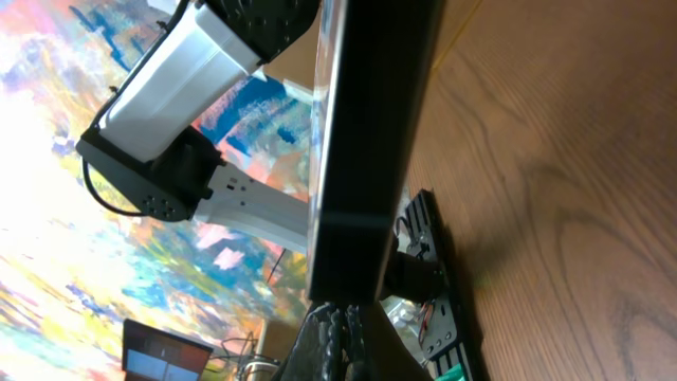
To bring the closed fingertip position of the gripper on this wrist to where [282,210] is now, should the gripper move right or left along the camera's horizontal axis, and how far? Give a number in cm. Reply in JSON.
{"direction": "left", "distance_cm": 6.2}

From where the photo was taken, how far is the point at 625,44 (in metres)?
0.377

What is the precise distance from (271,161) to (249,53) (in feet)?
2.712

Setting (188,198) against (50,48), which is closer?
(188,198)

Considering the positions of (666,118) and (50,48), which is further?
(50,48)

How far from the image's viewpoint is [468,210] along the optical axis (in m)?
0.525

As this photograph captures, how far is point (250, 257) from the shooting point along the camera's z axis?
1355 millimetres

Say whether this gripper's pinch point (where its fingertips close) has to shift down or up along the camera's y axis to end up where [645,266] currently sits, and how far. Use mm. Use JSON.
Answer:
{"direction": "down", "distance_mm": 29}

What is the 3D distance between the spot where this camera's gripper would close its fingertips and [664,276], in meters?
0.310

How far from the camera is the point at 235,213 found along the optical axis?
1.276 ft

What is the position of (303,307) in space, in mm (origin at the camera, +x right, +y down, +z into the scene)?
(-144, 532, 1536)

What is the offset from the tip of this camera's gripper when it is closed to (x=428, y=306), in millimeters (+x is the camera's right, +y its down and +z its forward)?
(129, 127, 377)

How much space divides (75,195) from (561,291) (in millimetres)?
1415

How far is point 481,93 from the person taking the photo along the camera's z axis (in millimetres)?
616

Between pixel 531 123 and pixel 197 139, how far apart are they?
17.03 inches

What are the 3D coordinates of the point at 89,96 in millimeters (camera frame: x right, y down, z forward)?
(-693, -259, 959)

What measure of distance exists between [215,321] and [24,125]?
1.083m

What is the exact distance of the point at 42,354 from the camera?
191.4 centimetres

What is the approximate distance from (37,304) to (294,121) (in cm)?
162.8

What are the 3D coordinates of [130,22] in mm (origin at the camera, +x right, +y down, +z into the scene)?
(-507, -411, 843)

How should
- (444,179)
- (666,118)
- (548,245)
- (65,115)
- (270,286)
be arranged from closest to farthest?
1. (666,118)
2. (548,245)
3. (444,179)
4. (65,115)
5. (270,286)

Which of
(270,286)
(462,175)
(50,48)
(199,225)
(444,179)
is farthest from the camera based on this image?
(270,286)

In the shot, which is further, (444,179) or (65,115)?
(65,115)

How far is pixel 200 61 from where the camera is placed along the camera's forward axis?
0.844 ft

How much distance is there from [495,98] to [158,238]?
124.3 centimetres

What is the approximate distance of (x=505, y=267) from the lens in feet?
1.360

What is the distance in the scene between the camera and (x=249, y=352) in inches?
60.27
